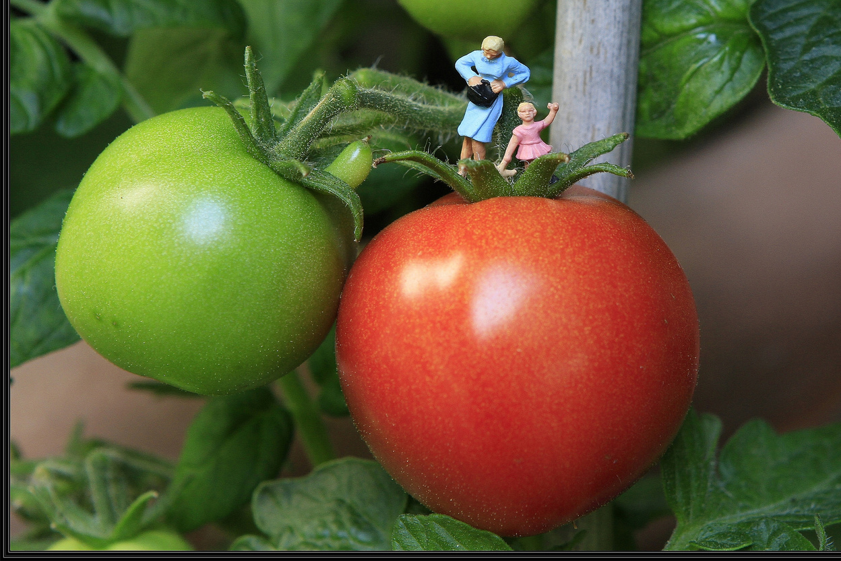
The miniature figurine of woman at (497, 81) — real length? In centimetres, please. Roughly is fine.
=> Approximately 2 cm
Estimate the large green tomato at (199, 257)'s real width, not how big it looks in the image. In centimetres, please. Roughly is fine.
=> Approximately 4 cm
What does the red ripe tomato at (519, 355) measure across? In centimetres, please. Roughly is fine.
=> Approximately 5 cm
Give me the range from the camera to the large green tomato at (199, 257). In centimetres, please. Roughly is fine.
=> Approximately 15 cm
What's the range from the camera to the red ripe tomato at (519, 355)? In centimetres, please. Roughly is fine.
=> Approximately 15 cm
Measure how far the large green tomato at (199, 257) and the miniature figurine of woman at (497, 81) are from each other. In centimetres, please. Roughly is fine.
=> Approximately 5 cm
